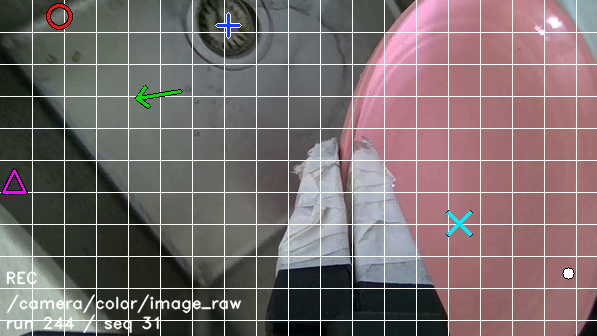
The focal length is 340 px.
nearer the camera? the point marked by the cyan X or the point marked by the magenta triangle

The point marked by the cyan X

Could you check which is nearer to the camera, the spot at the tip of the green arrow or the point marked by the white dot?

The point marked by the white dot

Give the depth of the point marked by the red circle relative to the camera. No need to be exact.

Around 16 inches

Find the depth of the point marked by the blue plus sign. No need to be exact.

Around 19 inches

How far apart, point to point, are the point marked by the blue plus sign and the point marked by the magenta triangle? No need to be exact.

Around 13 inches

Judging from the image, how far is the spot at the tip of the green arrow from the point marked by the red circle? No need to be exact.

Around 5 inches

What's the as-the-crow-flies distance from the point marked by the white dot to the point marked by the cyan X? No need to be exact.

Around 3 inches

